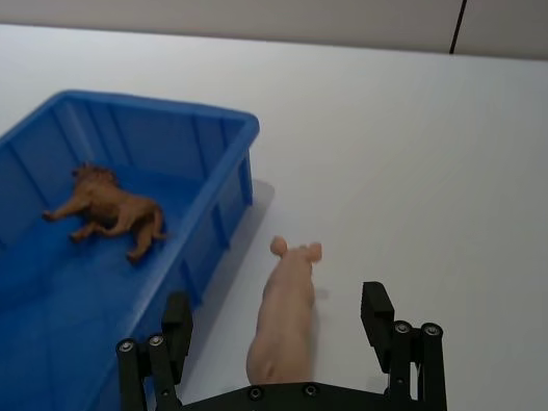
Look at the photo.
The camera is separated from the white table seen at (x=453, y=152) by 36.4cm.
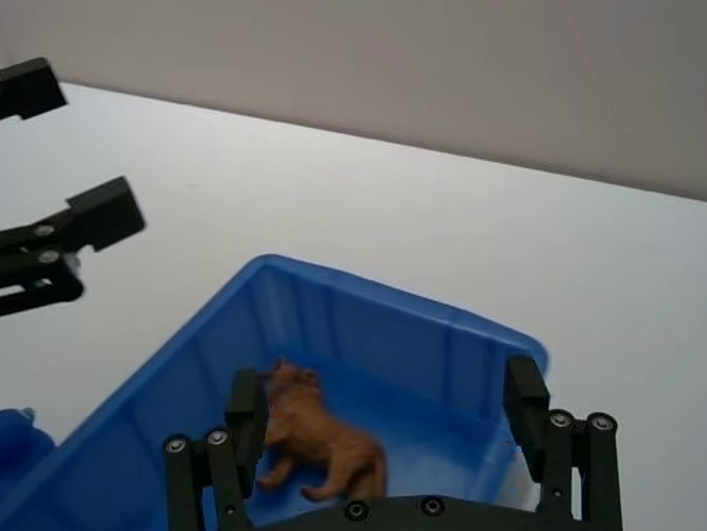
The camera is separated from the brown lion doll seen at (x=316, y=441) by 30.1cm.
